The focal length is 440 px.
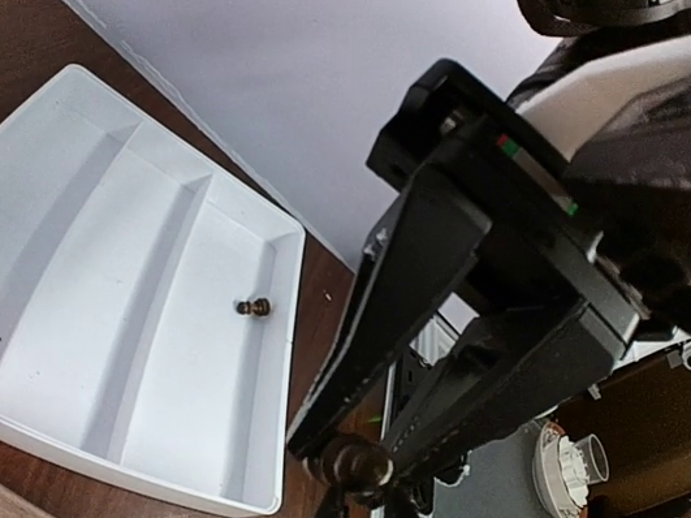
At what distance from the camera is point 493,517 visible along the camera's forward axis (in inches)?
18.62

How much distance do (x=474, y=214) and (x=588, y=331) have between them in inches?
1.55

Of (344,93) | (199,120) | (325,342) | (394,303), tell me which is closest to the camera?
(394,303)

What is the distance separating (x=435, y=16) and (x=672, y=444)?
2.605m

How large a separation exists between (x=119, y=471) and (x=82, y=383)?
68 millimetres

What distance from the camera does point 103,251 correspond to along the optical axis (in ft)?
0.943

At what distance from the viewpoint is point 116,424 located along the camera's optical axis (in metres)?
0.229

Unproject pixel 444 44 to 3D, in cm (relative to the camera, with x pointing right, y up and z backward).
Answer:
(10.3, 23.0, -42.3)

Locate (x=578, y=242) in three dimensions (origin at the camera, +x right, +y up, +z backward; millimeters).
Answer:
(56, 4, -95)

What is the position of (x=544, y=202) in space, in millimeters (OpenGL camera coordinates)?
(47, 14, -96)

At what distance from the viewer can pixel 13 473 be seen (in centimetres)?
17.2

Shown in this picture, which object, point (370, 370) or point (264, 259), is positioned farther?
point (264, 259)

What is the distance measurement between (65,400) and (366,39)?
0.429m

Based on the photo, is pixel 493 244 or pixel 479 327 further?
pixel 479 327

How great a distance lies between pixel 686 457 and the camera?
5.646 feet

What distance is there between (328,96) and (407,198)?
0.420 meters

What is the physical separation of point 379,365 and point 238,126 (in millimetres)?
471

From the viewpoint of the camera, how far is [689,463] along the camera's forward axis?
174.1 cm

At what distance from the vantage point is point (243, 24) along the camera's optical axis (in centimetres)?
43.6

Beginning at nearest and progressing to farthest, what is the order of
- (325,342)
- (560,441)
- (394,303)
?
(394,303), (325,342), (560,441)

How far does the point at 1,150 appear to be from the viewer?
0.237 metres

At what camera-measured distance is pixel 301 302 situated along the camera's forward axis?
0.434m

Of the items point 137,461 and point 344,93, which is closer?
point 137,461
